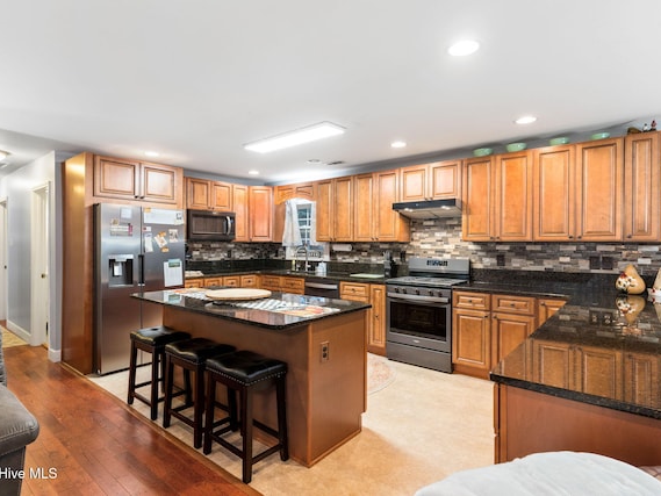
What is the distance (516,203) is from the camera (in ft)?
12.4

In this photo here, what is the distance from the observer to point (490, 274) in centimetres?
424

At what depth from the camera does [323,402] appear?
2.38 metres

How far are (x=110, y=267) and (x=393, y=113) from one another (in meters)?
3.21

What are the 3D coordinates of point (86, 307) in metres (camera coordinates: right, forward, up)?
(-2.55, 3.88, -0.62)

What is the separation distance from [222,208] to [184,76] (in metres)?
3.21

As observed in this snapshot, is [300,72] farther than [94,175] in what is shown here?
No

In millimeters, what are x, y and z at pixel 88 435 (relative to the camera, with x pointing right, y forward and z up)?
(-1695, 2609, -1311)

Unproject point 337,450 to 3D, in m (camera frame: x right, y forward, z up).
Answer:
(0.04, 2.46, -1.32)

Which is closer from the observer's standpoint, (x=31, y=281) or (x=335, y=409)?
(x=335, y=409)

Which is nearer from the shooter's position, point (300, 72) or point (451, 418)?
point (300, 72)

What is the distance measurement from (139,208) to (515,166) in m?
3.97

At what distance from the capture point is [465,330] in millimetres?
3802

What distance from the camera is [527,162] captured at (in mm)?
3716

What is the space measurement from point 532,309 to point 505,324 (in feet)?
0.91

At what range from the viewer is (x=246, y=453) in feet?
6.88

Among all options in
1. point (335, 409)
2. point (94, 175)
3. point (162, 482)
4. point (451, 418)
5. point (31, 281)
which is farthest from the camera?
point (31, 281)

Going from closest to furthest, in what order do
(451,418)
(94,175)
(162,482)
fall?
(162,482)
(451,418)
(94,175)

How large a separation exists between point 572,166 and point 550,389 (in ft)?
9.88

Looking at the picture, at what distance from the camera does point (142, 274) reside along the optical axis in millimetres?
4091

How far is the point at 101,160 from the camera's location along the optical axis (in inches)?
157

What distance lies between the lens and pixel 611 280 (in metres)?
3.58

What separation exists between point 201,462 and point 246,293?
1.17 metres
